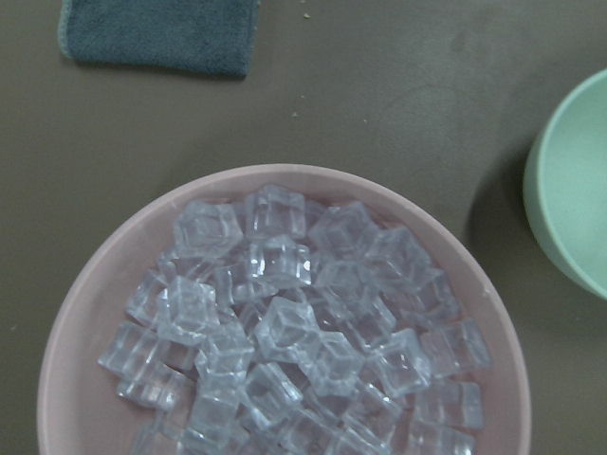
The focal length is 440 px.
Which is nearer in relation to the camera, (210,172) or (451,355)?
(451,355)

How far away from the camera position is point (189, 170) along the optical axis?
285mm

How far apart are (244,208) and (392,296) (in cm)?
8.2

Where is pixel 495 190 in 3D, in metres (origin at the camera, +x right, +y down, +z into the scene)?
(0.123, -0.023, 0.282)

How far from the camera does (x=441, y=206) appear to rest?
28.1 cm

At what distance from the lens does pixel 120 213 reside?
284mm

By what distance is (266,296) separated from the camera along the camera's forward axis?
214 mm

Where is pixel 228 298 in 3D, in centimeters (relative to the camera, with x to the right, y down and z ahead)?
(-3.8, 3.5, 21.5)

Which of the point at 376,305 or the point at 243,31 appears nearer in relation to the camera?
the point at 376,305

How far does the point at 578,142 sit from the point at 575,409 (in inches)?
6.48

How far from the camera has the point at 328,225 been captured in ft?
0.67

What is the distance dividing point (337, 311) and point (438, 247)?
0.06 meters

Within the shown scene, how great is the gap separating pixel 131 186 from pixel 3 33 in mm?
139

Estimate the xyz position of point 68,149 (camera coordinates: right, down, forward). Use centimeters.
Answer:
(-15.5, -5.0, 28.8)

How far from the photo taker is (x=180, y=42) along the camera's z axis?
0.928 ft

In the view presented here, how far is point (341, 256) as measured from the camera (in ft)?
0.68

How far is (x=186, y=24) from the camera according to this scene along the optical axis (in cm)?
28.5

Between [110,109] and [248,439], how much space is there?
0.724 feet

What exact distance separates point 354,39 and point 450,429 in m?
0.24

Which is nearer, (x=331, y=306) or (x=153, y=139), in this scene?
(x=331, y=306)

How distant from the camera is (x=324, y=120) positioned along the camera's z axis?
28.6 cm
